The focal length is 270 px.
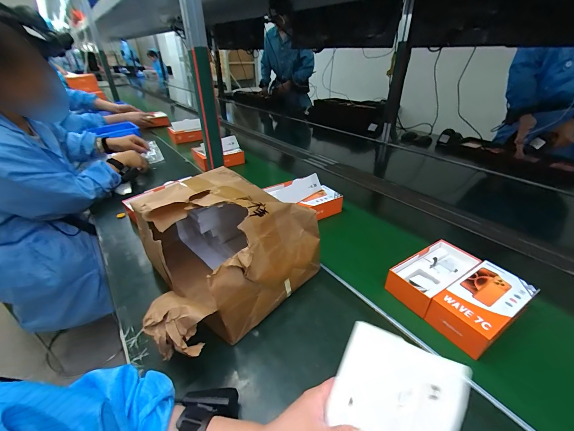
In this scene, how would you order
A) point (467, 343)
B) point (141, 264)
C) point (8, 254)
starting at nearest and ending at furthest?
point (467, 343), point (141, 264), point (8, 254)

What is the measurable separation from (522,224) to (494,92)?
23.73 inches

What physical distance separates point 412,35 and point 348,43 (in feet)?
1.15

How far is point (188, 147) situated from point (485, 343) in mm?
1370

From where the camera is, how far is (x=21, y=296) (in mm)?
831

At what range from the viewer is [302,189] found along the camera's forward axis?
75.5cm

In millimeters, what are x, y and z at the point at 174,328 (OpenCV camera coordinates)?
(-157, 157, 370)

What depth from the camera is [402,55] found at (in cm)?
119.7

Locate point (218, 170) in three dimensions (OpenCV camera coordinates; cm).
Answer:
(-17.3, -11.3, 66.9)

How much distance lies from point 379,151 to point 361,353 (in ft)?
4.33

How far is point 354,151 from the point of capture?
5.492 ft

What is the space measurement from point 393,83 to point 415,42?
212 millimetres

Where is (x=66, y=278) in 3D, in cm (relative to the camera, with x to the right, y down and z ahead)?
(-70.8, 20.1, 85.0)

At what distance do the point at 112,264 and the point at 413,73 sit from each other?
1.43 meters

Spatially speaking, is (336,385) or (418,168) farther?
(418,168)

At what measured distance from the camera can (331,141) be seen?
69.58 inches

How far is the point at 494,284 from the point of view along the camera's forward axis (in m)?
0.48

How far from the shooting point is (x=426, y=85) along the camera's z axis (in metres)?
1.30

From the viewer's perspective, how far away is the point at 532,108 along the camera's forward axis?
1.12 meters

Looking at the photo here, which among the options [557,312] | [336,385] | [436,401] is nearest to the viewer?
[436,401]

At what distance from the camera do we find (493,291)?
18.25 inches

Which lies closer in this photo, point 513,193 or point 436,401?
point 436,401

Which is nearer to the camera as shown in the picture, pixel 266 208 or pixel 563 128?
pixel 266 208
